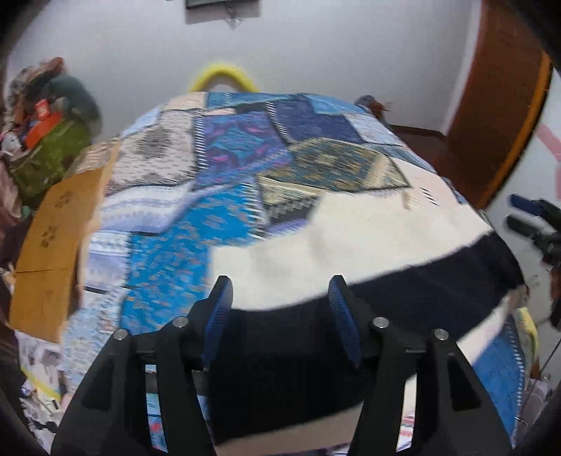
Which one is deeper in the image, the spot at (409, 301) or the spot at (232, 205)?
the spot at (232, 205)

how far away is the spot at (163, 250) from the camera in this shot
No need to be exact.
approximately 31 cm

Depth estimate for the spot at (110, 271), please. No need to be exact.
approximately 27 cm

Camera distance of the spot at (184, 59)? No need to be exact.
approximately 87 cm

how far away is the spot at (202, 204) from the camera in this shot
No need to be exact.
approximately 31 cm

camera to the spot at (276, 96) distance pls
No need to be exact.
approximately 57 cm

